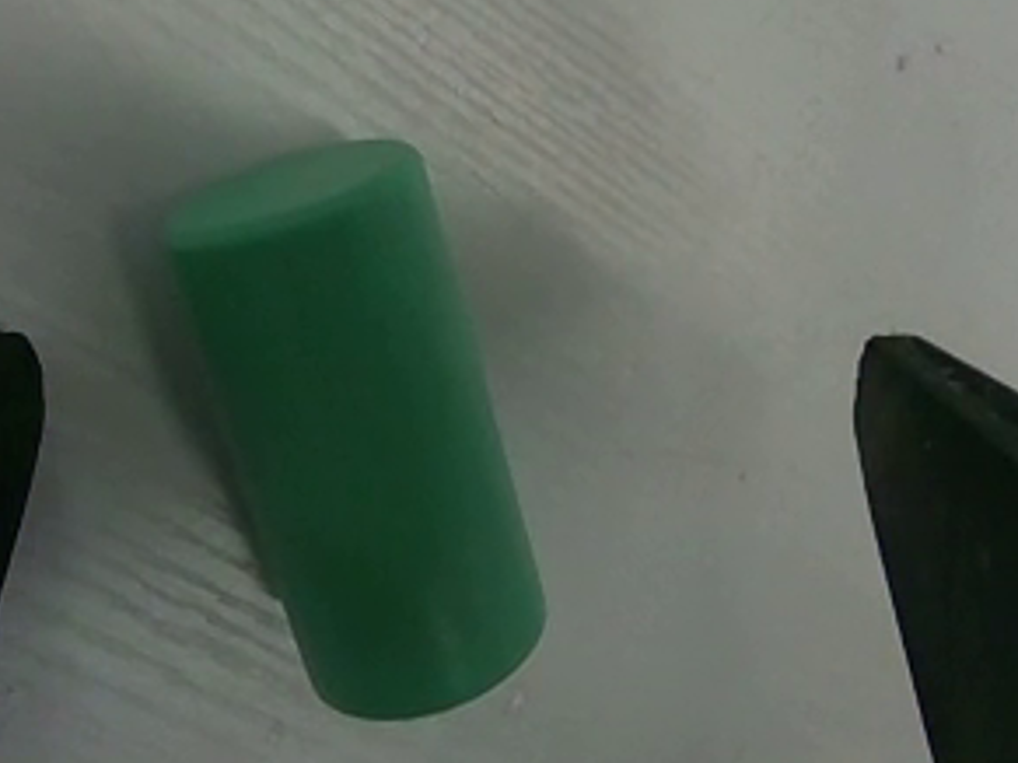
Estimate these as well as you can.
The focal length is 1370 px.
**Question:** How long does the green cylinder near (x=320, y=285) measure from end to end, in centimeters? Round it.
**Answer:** 6 cm

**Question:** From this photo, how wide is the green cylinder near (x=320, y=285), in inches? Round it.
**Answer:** 1 in

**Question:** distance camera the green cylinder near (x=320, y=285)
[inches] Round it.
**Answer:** 5 in

